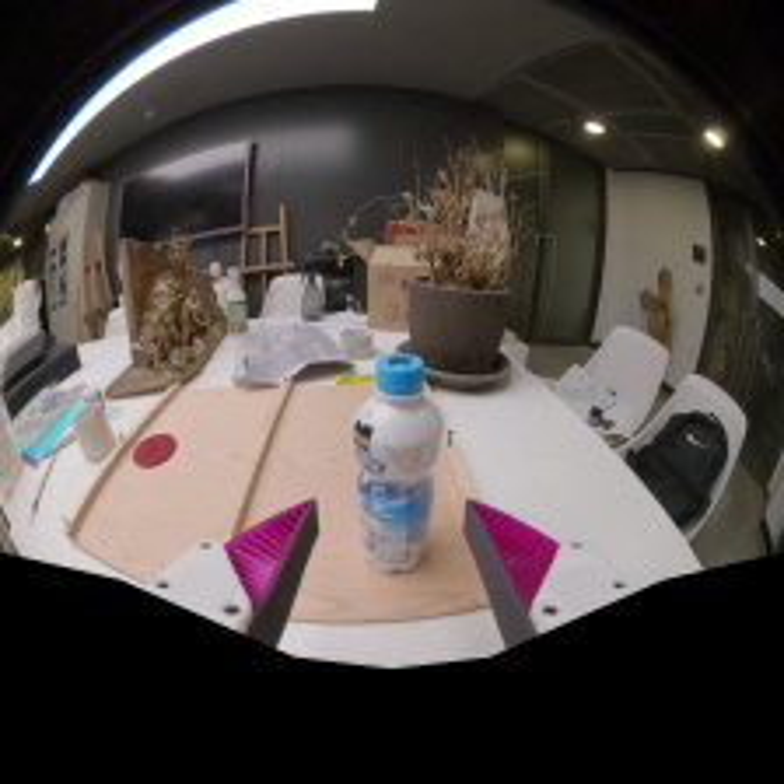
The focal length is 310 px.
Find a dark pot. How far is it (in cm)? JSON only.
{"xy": [456, 330], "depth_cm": 58.0}
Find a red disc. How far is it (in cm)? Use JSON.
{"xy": [152, 449], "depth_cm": 37.7}
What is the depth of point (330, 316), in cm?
113.5
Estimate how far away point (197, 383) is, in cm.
60.5
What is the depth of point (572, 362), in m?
2.928
